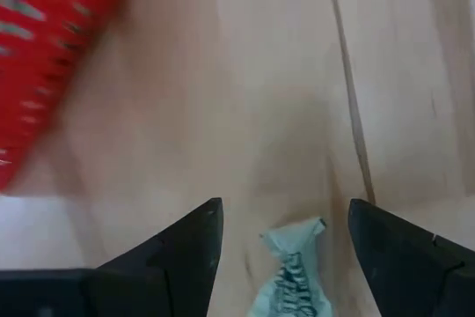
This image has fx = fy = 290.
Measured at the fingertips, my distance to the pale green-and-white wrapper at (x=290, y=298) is 34 mm.
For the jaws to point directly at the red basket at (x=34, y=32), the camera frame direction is up.
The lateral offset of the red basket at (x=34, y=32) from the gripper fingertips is 80 mm left.
